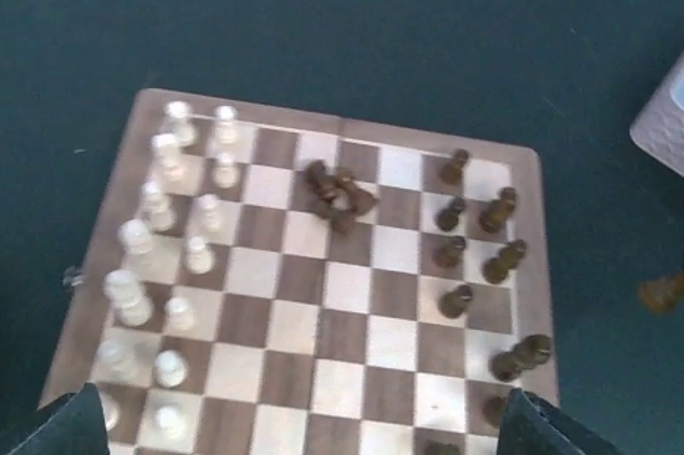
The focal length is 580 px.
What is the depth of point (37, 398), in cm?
32.9
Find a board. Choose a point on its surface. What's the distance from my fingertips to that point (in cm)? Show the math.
Where the fingertips would meet: at (305, 426), depth ~ 9.6 cm
Board: at (323, 355), depth ~ 33.1 cm
Forward = object depth - fingertip depth = 33.1 - 9.6 = 23.5 cm
Right of the fingertips ~ 1.2 cm
Down from the fingertips ~ 4.0 cm
Distance = sqrt(forward**2 + right**2 + down**2) = sqrt(23.5**2 + 1.2**2 + 4.0**2) = 23.9 cm
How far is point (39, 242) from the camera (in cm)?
37.2
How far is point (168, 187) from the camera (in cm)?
37.2
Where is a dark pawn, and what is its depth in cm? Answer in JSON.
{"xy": [454, 301], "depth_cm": 33.5}
